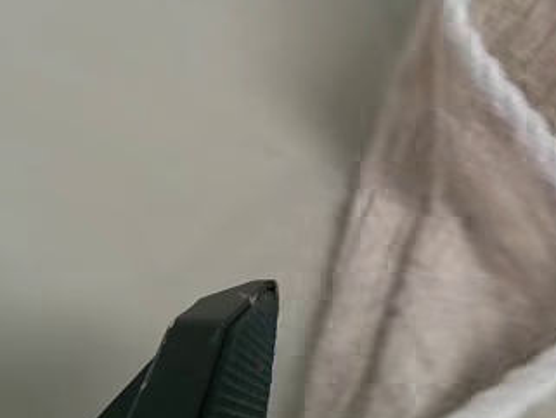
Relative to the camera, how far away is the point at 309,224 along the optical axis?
22.8cm

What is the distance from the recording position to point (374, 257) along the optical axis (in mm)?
221

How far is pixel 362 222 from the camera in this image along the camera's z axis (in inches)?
9.15

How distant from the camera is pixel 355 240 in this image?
0.226 meters

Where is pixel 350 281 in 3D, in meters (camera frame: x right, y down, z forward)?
(0.023, 0.023, 0.213)

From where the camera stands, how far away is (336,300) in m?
0.207

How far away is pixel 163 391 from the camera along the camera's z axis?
0.233 ft

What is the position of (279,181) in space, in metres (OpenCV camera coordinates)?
(0.001, -0.009, 0.241)

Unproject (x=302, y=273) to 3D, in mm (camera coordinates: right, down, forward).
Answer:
(8, 20, 212)

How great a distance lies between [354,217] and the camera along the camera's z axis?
0.234m

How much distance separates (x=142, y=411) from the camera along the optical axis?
0.227 ft

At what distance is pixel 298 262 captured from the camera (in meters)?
0.216
